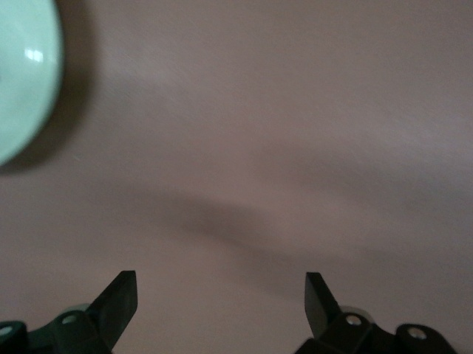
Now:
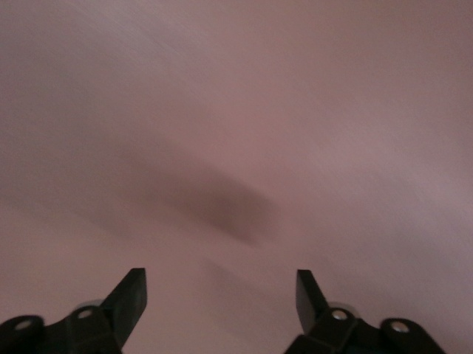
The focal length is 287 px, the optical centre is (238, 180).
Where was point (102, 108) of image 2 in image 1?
[184, 219]
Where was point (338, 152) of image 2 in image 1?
[392, 196]
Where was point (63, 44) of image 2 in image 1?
[141, 180]
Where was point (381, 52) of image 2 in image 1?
[405, 103]
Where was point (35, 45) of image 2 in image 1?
[122, 186]
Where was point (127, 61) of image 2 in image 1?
[194, 177]
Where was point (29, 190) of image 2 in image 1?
[145, 296]
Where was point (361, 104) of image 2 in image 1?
[401, 151]
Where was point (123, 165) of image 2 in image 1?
[212, 258]
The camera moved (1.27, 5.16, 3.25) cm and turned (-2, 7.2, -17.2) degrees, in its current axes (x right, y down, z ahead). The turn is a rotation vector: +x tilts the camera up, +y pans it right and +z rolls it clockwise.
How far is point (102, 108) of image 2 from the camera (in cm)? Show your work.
In image 1: (184, 219)
Lens distortion: small
Corrected for the turn = (184, 219) rotated by (2, -7.2, 17.2) degrees = (138, 186)
Parallax in y = 186 - 108 = 78 px
Pixels from centre = 186 - 180 = 6 px
Depth = (focal length · move down - pixels from centre · move ahead) / parallax = (287 · 5.16 - 6 · 3.25) / 78 = (1480.92 - 19.5) / 78 = 1461.42 / 78 = 18.7 cm
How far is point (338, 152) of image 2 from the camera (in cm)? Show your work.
In image 1: (392, 196)
Lens distortion: small
Corrected for the turn = (392, 196) rotated by (2, -7.2, 17.2) degrees = (339, 223)
Parallax in y = 223 - 152 = 71 px
Pixels from centre = 223 - 180 = 43 px
Depth = (focal length · move down - pixels from centre · move ahead) / parallax = (287 · 5.16 - 43 · 3.25) / 71 = (1480.92 - 139.75) / 71 = 1341.17 / 71 = 18.9 cm
